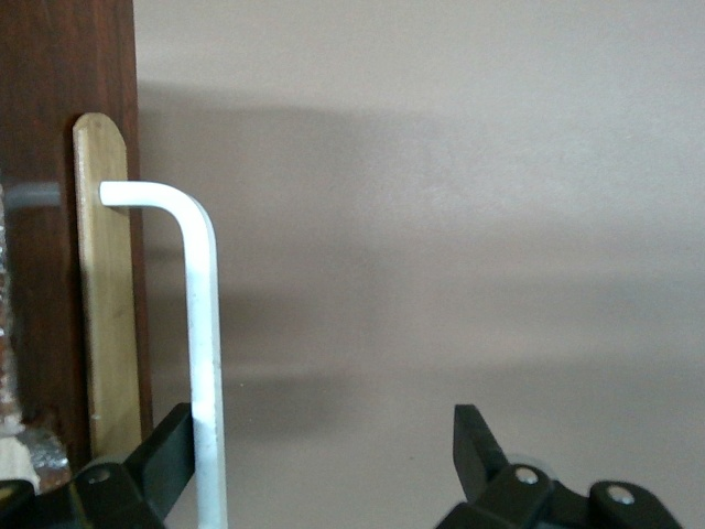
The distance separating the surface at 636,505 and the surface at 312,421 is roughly 8.7 in.
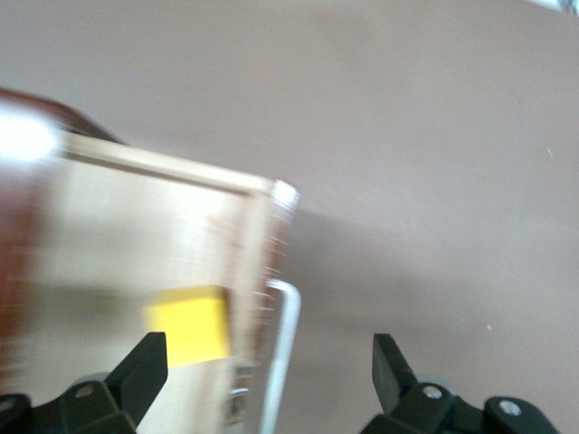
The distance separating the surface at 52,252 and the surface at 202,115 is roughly 9.5 in.
